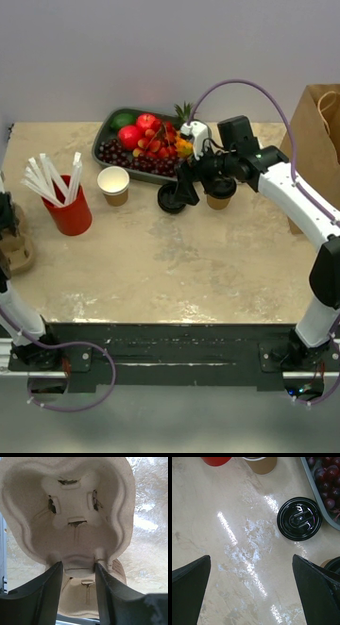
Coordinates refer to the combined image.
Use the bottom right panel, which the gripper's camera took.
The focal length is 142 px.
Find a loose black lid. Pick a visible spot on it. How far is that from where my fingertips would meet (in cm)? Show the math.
Where the fingertips would meet: pixel (251, 558), depth ≈ 14.9 cm
Loose black lid: pixel (299, 519), depth ≈ 30.2 cm
Forward = object depth - fingertip depth = 30.2 - 14.9 = 15.3 cm
Right of the fingertips ≈ 10.4 cm
Down from the fingertips ≈ -6.5 cm
Total distance = √(forward² + right² + down²) = √(15.3² + 10.4² + (-6.5)²) = 19.6 cm
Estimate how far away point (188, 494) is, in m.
0.400
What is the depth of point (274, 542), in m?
0.337
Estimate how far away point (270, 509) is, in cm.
34.2
